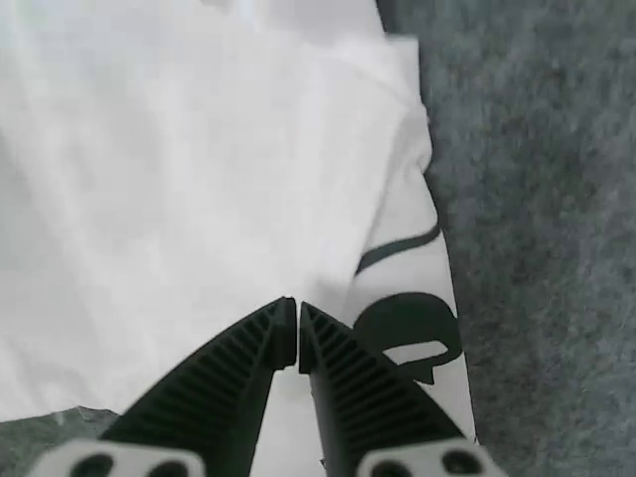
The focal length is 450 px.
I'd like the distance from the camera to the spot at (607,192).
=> 15.6 centimeters from the camera.
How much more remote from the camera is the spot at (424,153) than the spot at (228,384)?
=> 5.0 centimeters.
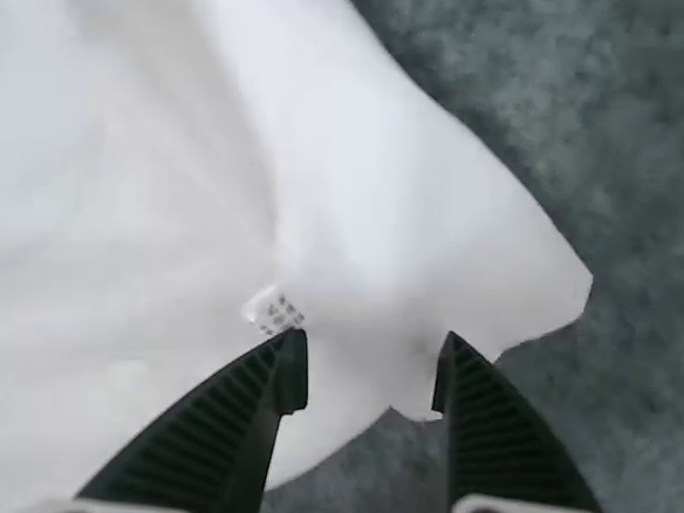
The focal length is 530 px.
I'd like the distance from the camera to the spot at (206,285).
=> 13.0 centimeters from the camera.
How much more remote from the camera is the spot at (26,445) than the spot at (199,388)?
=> 4.1 centimeters.
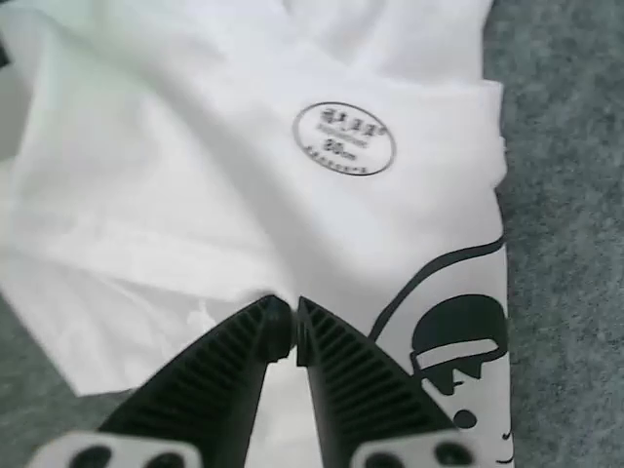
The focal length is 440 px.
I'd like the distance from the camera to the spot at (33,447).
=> 18.6 centimeters from the camera.
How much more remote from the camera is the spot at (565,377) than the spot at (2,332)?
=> 3.6 centimeters.
